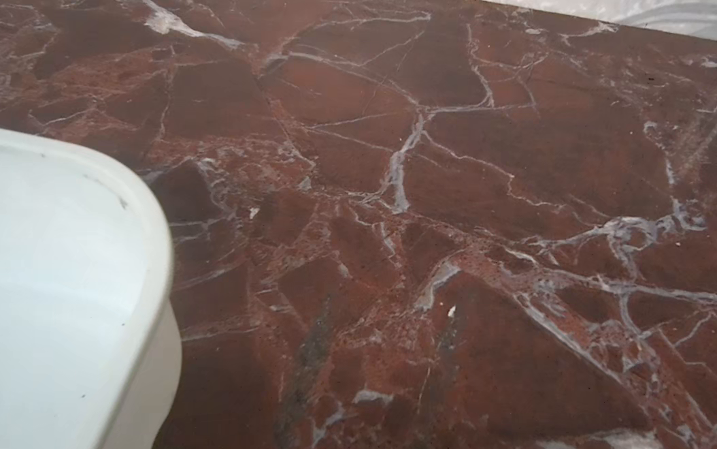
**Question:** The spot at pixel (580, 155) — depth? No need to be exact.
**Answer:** Somewhere near 26 centimeters.

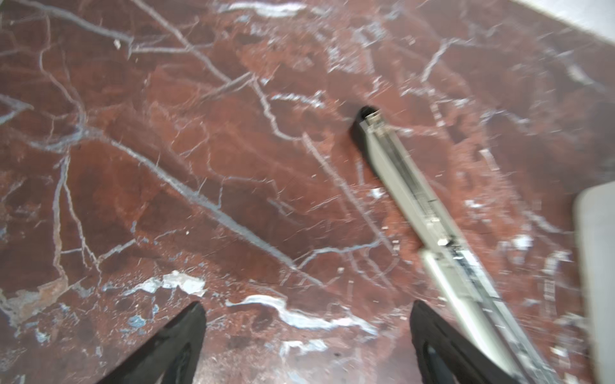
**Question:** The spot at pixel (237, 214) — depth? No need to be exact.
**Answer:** Somewhere near 19 centimeters.

